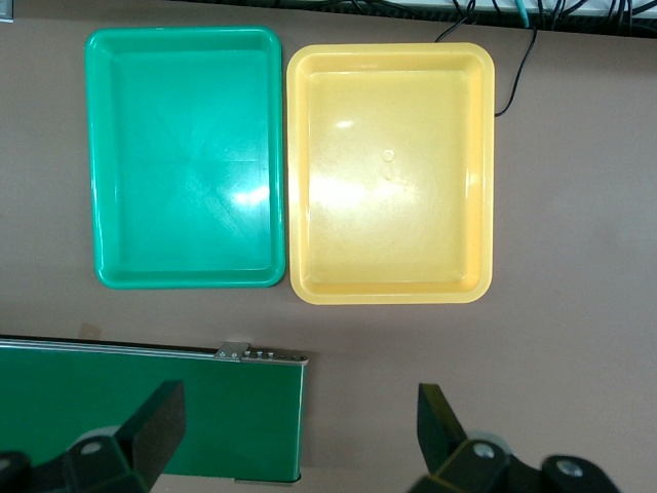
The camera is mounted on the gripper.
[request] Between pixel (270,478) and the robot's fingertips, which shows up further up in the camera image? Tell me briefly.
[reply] In the camera image, the robot's fingertips appear further up.
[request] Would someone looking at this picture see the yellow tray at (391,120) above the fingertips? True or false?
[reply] True.
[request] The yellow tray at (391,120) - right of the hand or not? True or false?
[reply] true
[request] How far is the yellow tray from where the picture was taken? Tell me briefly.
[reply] That's 534mm.
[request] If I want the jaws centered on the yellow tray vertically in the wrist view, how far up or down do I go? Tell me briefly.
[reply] A correction of 187mm up.
